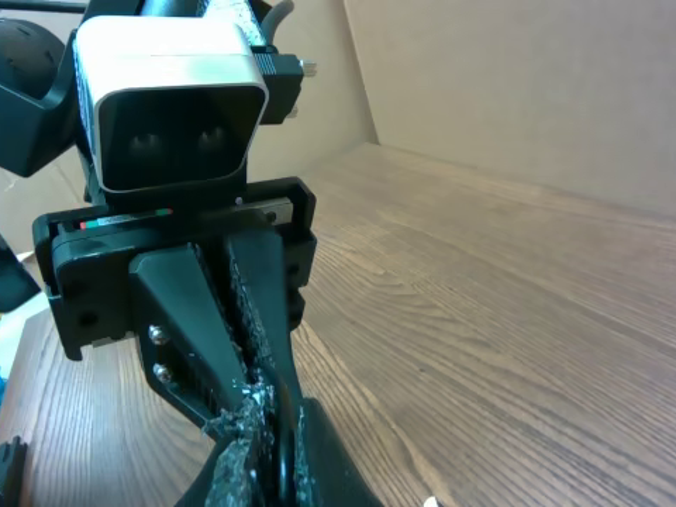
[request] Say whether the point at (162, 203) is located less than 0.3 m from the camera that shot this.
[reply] Yes
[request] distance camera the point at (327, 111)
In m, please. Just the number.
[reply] 1.002
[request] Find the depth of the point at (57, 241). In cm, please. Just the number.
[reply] 13.7
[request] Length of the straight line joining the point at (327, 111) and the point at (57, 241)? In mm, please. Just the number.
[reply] 919
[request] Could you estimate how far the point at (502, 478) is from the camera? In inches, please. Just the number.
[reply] 13.4
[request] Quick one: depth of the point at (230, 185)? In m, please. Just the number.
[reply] 0.158
